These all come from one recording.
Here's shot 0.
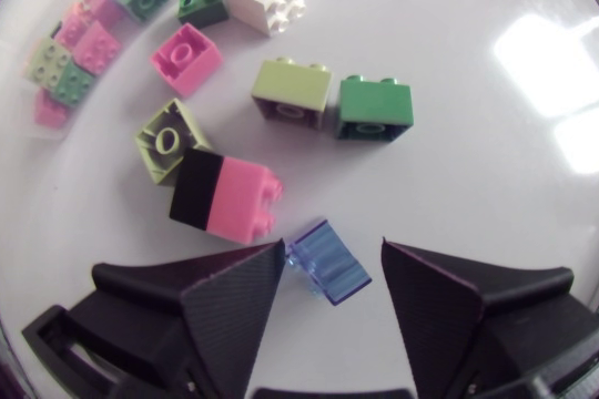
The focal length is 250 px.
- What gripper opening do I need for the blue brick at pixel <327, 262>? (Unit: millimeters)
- 18 mm
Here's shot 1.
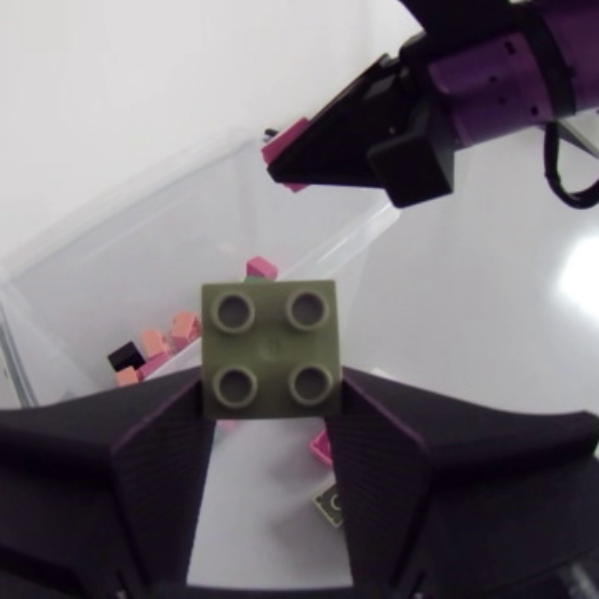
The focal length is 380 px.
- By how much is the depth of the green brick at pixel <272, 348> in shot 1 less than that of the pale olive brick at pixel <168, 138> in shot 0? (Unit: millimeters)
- 29 mm
